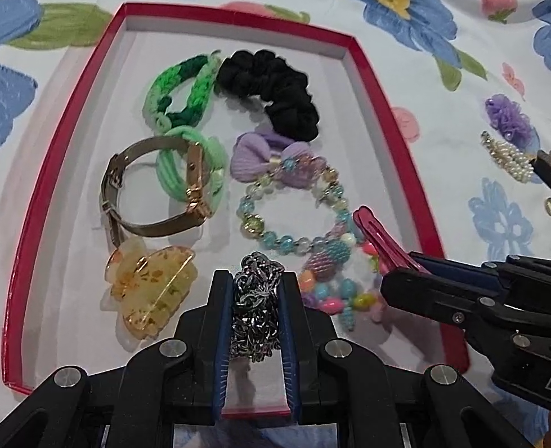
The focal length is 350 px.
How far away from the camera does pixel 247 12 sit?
0.845ft

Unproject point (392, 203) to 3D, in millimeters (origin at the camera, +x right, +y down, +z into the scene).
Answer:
(79, -13, 225)

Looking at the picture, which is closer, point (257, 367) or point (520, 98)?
point (257, 367)

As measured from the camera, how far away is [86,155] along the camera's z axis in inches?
6.85

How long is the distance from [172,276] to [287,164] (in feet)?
0.318

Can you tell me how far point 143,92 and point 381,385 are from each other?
0.220 meters

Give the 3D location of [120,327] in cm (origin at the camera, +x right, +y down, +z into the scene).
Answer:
(-7.0, 4.8, 14.2)

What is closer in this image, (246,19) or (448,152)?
(246,19)

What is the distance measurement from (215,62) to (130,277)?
6.71 inches

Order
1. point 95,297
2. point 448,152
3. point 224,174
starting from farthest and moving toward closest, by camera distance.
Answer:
point 448,152, point 224,174, point 95,297

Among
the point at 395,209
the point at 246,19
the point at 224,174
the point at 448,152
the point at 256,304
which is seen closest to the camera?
the point at 256,304

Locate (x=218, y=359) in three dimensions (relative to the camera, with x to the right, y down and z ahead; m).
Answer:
(-0.013, 0.033, 0.079)

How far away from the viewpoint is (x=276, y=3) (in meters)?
0.301

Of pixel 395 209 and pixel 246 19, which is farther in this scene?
pixel 246 19

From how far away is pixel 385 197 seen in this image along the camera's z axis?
229mm

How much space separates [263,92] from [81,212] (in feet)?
0.458

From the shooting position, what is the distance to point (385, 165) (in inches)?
9.29

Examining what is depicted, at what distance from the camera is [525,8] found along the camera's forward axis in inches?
18.76

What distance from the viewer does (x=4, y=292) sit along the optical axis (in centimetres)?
12.4

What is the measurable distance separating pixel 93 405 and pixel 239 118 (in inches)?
7.86

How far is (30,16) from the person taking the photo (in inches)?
7.59

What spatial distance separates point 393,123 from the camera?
230 millimetres
